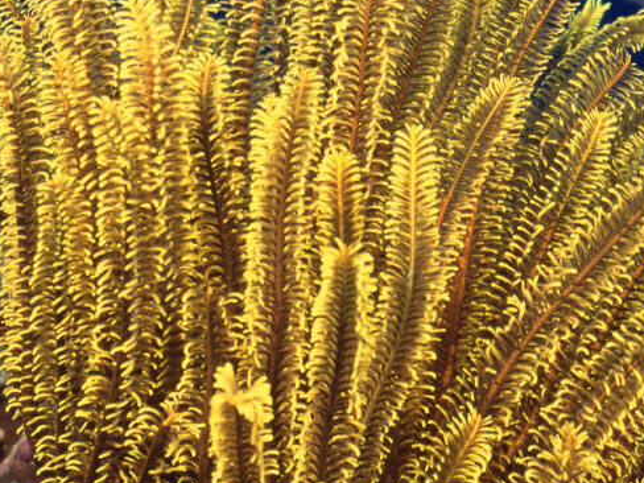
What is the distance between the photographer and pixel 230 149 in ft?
6.42

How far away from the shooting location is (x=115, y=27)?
7.47 feet

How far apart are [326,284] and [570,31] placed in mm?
1612

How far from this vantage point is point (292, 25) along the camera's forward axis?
2214 mm

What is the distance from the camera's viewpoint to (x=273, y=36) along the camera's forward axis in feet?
7.41

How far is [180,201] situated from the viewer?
184 cm

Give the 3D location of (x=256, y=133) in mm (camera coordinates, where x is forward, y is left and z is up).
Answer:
(1711, 119, 203)

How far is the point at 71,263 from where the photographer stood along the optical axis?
79.1 inches

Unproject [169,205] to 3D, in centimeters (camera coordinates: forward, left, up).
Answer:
(183, 30, 7)

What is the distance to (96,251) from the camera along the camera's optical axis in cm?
198

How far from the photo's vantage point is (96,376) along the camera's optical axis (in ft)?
6.61

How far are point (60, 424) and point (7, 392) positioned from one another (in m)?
0.17

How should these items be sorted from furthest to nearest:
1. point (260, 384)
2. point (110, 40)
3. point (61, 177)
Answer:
point (110, 40) > point (61, 177) > point (260, 384)

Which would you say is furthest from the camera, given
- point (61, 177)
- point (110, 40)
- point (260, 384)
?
point (110, 40)

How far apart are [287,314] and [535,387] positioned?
0.64 metres

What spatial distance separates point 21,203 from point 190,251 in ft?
1.67

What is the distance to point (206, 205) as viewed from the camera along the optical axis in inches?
72.3

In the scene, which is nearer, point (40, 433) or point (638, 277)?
point (638, 277)

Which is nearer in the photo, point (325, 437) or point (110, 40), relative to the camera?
point (325, 437)

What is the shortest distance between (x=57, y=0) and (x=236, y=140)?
0.58 metres

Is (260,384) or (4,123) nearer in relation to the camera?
(260,384)

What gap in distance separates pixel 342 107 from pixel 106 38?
2.22ft

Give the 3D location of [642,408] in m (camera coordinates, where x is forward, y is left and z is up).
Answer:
(1.94, -0.71, -0.37)
